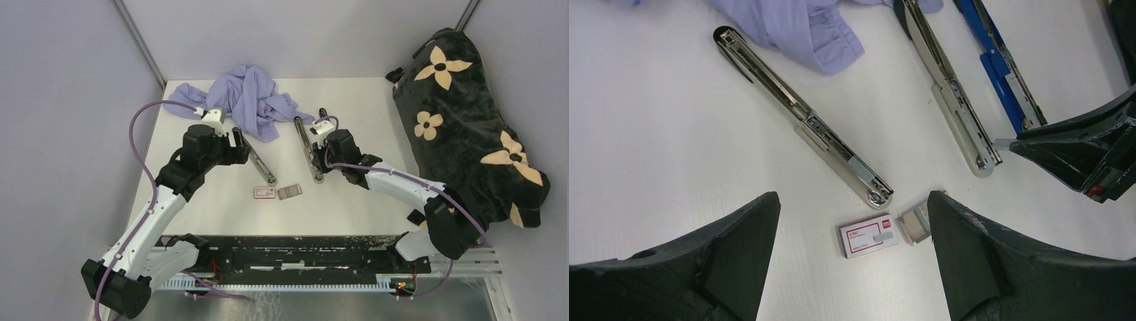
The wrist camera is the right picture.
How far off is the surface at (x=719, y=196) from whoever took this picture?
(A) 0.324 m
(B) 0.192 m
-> A
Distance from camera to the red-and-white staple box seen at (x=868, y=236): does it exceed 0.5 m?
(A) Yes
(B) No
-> B
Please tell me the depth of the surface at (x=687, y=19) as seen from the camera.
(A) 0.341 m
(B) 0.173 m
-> A
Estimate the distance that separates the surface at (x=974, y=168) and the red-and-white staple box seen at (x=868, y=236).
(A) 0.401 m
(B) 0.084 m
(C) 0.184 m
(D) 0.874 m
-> C
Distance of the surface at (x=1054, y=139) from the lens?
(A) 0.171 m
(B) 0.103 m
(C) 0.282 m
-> C
